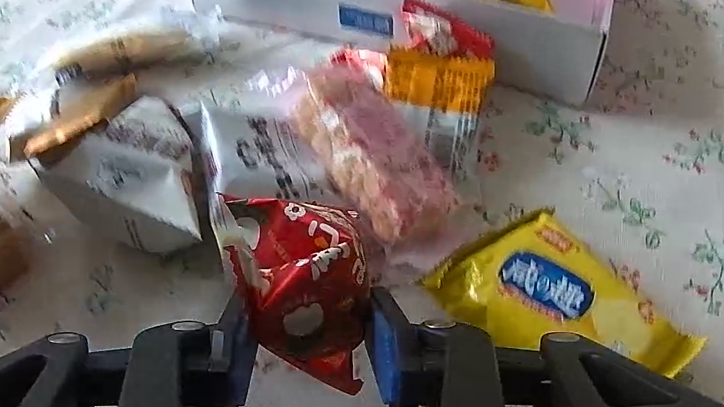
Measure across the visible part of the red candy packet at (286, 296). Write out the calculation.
Physical span: about 3.7 cm
Edges: (281, 357), (296, 202)
Apparent span = sqrt((296 - 281)^2 + (357 - 202)^2) = 156 px
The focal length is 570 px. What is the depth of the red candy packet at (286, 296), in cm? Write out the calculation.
Distance from the camera = focal length * physical span / apparent span = 570 * 3.7 / 156 = 13.5 cm
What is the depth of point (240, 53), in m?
0.327
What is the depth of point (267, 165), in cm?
20.9
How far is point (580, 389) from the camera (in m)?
0.071
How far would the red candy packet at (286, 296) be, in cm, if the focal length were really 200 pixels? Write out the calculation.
Distance from the camera = focal length * physical span / apparent span = 200 * 3.7 / 156 = 4.7 cm
